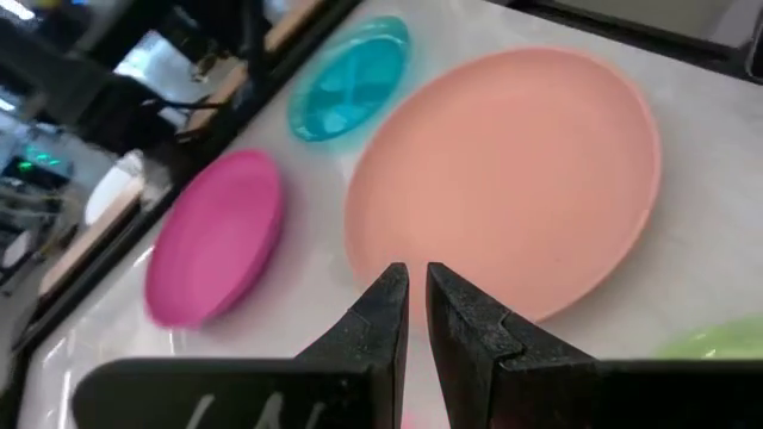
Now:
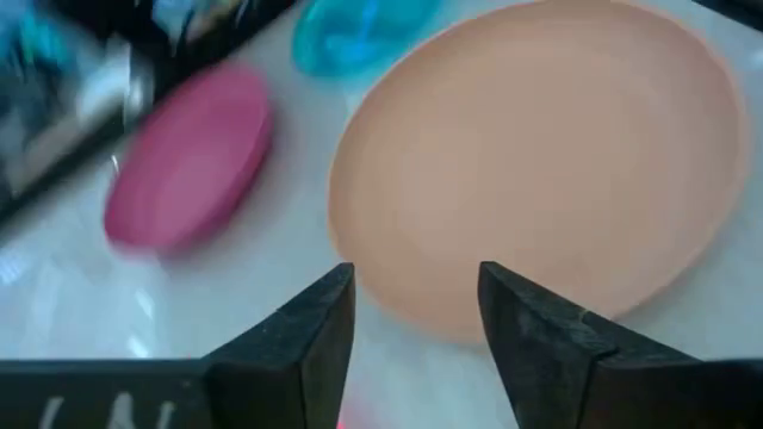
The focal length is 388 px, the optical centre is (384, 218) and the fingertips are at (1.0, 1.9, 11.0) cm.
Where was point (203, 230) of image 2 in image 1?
[240, 295]
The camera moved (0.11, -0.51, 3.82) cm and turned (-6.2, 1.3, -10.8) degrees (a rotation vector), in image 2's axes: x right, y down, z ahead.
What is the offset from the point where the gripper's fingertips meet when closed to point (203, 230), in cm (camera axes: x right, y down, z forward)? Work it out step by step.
In image 1: (240, 295)
Lens distortion: small
Corrected for the turn = (240, 295) rotated by (6.2, -1.3, 10.8) degrees = (224, 224)
Shift in x = 224 - 203 = 21 px
Pixels from centre = 224 - 384 = -160 px
Depth = (focal length × move right - pixels from centre × move ahead) / shift = (388 × 0.11 - (-160) × 3.82) / 21 = (42.68 - (-611.2)) / 21 = 653.88 / 21 = 31.1 cm
Right of the camera ≈ -14.7 cm
Down from the camera ≈ 1.0 cm
Offset = (right, down, depth) - fingertips = (-14.7, 1.0, 31.1) - (1.0, 1.9, 11.0) = (-15.7, -0.9, 20.1) cm
Would closing now pinch that exact spot? no
